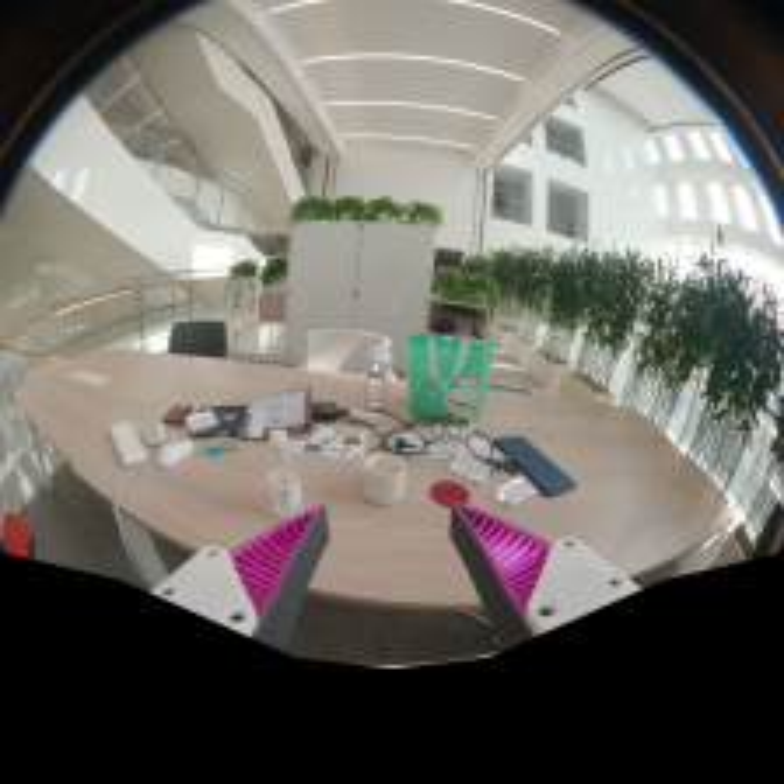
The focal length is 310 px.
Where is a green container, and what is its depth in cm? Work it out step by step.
Position in the image: (442, 372)
Edges: (407, 373), (484, 381)
Size in the image = sqrt((484 - 407)^2 + (381 - 373)^2) = 77 px
Actual size: about 24.2 cm
Distance from the camera = focal length * actual size / size in the image = 310 * 24.2 / 77 = 97.4 cm
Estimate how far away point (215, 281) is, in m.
3.98
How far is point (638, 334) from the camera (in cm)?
215.5
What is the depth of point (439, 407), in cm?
96.6
